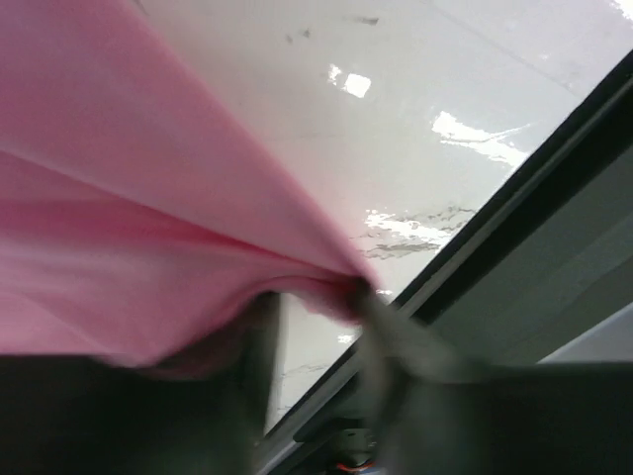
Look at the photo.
How far is pixel (348,95) from me, looking through this camera (cm)? Answer: 10.7cm
Does pixel (339,89) appear closer to the camera than pixel (64,47) in this picture? Answer: no
If you measured from the camera, would pixel (57,137) or pixel (46,297) be closer? Answer: pixel (57,137)
Estimate the distance that separates pixel (339,89) and pixel (46,297). Answer in cm. Answer: 12.4cm
